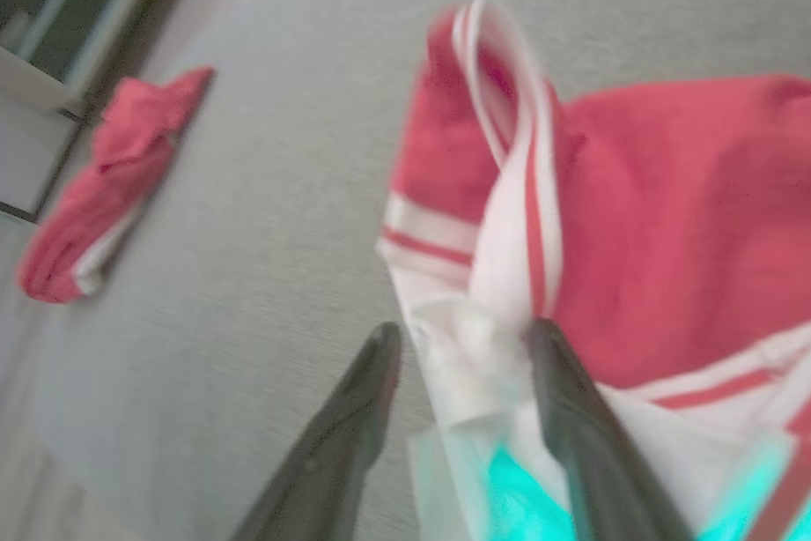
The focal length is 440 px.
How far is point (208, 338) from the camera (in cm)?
25.6
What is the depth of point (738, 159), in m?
0.107
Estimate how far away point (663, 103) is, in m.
0.123
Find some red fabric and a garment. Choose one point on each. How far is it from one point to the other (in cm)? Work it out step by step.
Red fabric: pixel (146, 115), depth ≈ 34.7 cm
Garment: pixel (620, 190), depth ≈ 12.8 cm
Difference in the image plane ≈ 32.4 cm
Depth difference = 34.7 - 12.8 = 21.9 cm
Total distance = sqrt(difference in the image plane^2 + depth difference^2) = sqrt(32.4^2 + 21.9^2) = 39.1 cm
